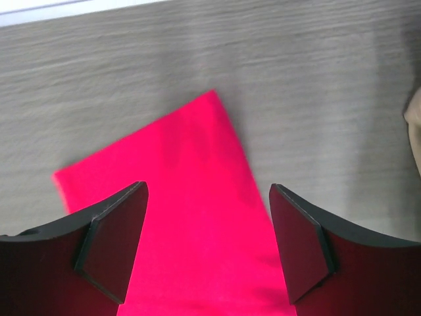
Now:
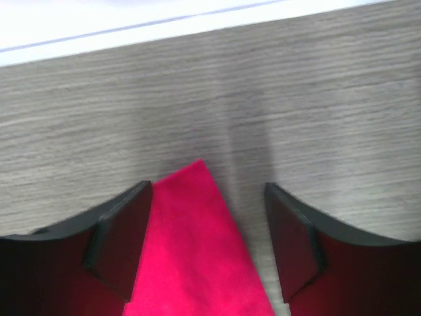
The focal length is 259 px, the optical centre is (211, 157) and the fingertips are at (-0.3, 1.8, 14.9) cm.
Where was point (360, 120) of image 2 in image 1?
[331, 62]
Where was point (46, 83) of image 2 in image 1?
[95, 31]
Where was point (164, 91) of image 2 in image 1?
[186, 39]
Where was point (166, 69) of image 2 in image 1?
[188, 22]
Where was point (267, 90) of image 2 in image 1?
[264, 39]
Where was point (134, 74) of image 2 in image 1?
[162, 25]
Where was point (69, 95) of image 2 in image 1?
[112, 41]
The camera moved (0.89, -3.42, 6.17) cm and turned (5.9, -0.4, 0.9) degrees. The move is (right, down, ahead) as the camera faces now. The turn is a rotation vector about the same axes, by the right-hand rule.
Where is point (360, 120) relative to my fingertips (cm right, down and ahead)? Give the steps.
Match in image 1: (331, 62)
Lens distortion: small
Corrected for the turn = (331, 62) rotated by (-5.9, 0.4, -0.9) degrees = (328, 89)
Shift in x = 328 - 360 = -32 px
Pixels from centre = 328 - 211 = 117 px
Depth = (focal length * move right - pixels from centre * move ahead) / shift = (259 * 0.89 - 117 * 6.17) / (-32) = (230.51 - 721.89) / (-32) = -491.38 / (-32) = 15.4 cm
Right of the camera = (x - centre x) * depth / focal length = (360 - 211) * 15.4 / 259 = 8.9 cm
Down from the camera = (y - centre y) * depth / focal length = (120 - 157) * 15.4 / 259 = -2.2 cm
Offset = (right, down, depth) - fingertips = (8.9, -2.2, 15.4) - (-0.3, 1.8, 14.9) = (9.2, -4.0, 0.5) cm
Between the fingers? no
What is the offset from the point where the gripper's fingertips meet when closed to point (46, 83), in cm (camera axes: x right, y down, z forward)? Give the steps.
Match in image 1: (95, 31)
Lens distortion: small
Corrected for the turn = (95, 31) rotated by (-5.9, 0.4, -0.9) degrees = (100, 65)
Shift in x = 100 - 46 = 54 px
Pixels from centre = 100 - 211 = -111 px
Depth = (focal length * move right - pixels from centre * move ahead) / shift = (259 * 0.89 - (-111) * 6.17) / 54 = (230.51 - (-684.87)) / 54 = 915.38 / 54 = 17.0 cm
Right of the camera ~ -11.0 cm
Down from the camera ~ -5.0 cm
Offset = (right, down, depth) - fingertips = (-11.0, -5.0, 17.0) - (-0.3, 1.8, 14.9) = (-10.7, -6.8, 2.1) cm
Between the fingers? no
